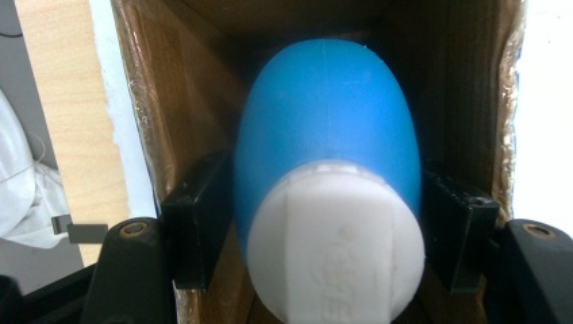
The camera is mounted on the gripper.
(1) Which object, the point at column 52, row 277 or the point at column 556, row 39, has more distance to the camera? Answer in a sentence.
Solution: Between the point at column 52, row 277 and the point at column 556, row 39, the one lying at greater depth is the point at column 52, row 277.
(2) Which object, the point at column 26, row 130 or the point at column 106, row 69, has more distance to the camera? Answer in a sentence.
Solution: Between the point at column 26, row 130 and the point at column 106, row 69, the one lying at greater depth is the point at column 26, row 130.
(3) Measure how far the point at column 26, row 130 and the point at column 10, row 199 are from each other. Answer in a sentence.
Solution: Measured in 3D, the distance from the point at column 26, row 130 to the point at column 10, row 199 is 25.3 centimeters.
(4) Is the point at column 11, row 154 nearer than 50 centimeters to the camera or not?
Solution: No
